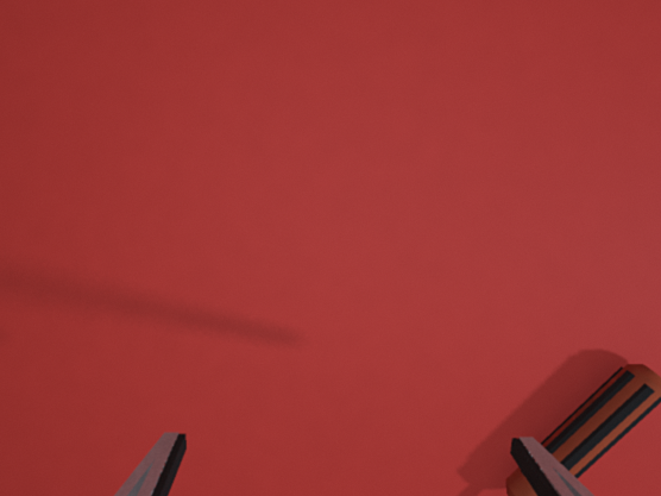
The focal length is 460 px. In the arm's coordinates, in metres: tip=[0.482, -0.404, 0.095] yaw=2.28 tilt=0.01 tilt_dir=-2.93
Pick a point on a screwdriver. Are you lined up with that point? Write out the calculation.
Screwdriver: at (589, 432)
Spot straight below the gripper: (338, 372)
Offset right in the picture ≈ 0.083 m
Offset up in the picture ≈ -0.014 m
Picture right, in the arm's axes = (cos(yaw), sin(yaw)) = (cos(2.28), sin(2.28)) = (-0.651, 0.759)
Picture up, in the arm's axes = (-sin(yaw), cos(yaw)) = (-0.759, -0.651)
Move = offset right · picture right + offset up · picture up = 0.083 · (-0.651, 0.759) + (-0.014) · (-0.759, -0.651) = (-0.043, 0.072) m
Target = tip + move = (0.482, -0.404) + (-0.043, 0.072) = (0.439, -0.332) m
Length of the move = √((-0.043)² + 0.072²) = 0.084 m
Lined up (within 0.02 m)? 0.084 ≥ 0.02, so no
